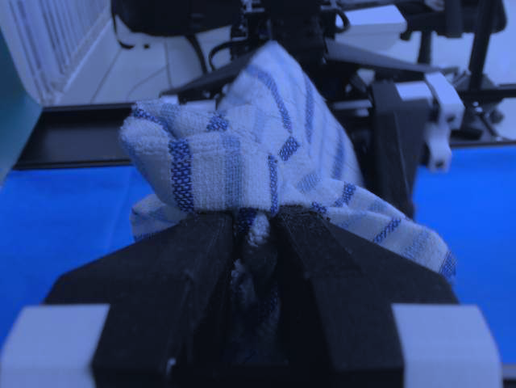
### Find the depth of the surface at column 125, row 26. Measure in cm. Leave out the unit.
135

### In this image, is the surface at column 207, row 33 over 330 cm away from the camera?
No.

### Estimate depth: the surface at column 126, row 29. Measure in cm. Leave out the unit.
137

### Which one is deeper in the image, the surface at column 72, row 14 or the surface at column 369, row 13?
surface at column 72, row 14

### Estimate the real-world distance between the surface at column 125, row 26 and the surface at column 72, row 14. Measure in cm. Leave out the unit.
133

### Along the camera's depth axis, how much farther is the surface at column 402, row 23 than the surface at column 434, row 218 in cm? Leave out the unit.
71

